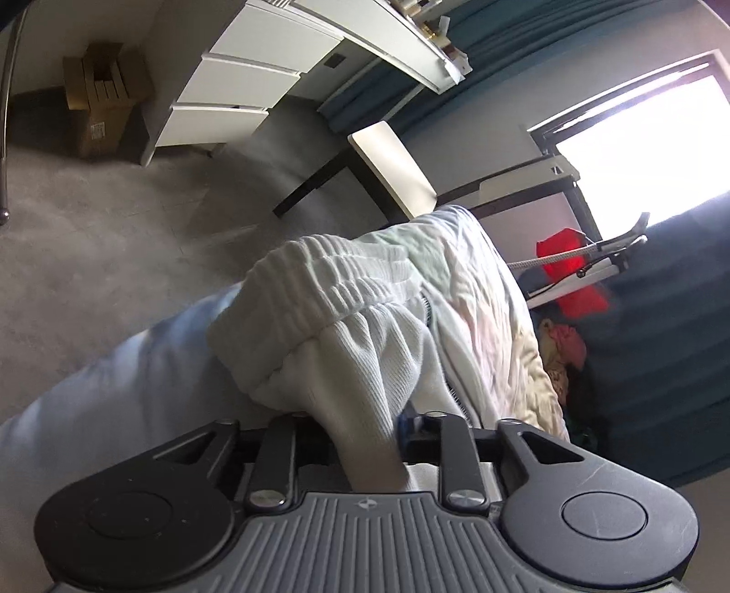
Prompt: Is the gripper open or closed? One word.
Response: Open

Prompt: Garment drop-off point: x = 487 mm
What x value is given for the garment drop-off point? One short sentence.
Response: The drop-off x value is 487 mm.

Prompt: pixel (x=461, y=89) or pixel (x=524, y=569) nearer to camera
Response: Pixel (x=524, y=569).

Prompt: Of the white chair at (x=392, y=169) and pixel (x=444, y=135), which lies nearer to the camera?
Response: The white chair at (x=392, y=169).

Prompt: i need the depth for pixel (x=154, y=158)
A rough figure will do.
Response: 0.9m.

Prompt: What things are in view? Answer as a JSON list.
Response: ["white ribbed garment", "bed", "chair", "white drawers", "cardboard box", "window", "curtains", "gripper"]

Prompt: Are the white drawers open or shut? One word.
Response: Shut

